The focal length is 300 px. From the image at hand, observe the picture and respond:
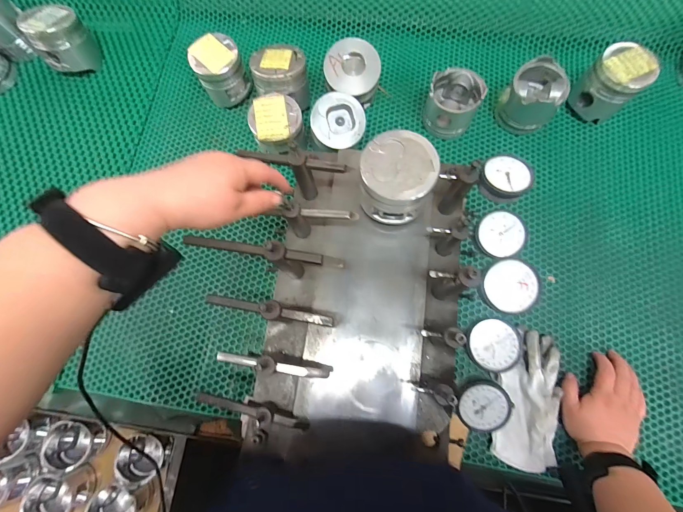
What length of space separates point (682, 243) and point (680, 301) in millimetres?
122

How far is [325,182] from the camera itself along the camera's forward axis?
0.46m

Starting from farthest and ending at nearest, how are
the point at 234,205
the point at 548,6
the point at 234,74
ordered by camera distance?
1. the point at 234,74
2. the point at 548,6
3. the point at 234,205

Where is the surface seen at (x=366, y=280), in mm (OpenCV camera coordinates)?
(34, 33, 406)

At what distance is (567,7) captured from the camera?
0.44 m

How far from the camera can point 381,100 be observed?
0.63 meters

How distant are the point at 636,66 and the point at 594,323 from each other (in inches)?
17.91

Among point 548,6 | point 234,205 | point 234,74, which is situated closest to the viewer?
point 234,205

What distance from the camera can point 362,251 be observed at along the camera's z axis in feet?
1.37

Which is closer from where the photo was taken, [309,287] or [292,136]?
[309,287]

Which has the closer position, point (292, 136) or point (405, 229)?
point (405, 229)

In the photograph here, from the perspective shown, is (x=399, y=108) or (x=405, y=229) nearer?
(x=405, y=229)

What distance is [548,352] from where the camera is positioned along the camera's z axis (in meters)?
0.50

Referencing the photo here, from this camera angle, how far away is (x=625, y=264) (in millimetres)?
565

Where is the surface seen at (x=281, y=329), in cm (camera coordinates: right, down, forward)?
(-8.1, 10.0, 40.4)

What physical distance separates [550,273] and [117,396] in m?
0.80

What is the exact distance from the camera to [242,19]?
27.46 inches

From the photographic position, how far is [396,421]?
0.36m

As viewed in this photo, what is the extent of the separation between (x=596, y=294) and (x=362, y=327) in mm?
463

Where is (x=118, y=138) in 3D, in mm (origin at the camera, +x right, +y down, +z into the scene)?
(-476, -252, 635)

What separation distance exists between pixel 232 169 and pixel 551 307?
22.45 inches

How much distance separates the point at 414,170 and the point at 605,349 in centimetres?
48.8

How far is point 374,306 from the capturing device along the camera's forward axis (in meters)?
0.40
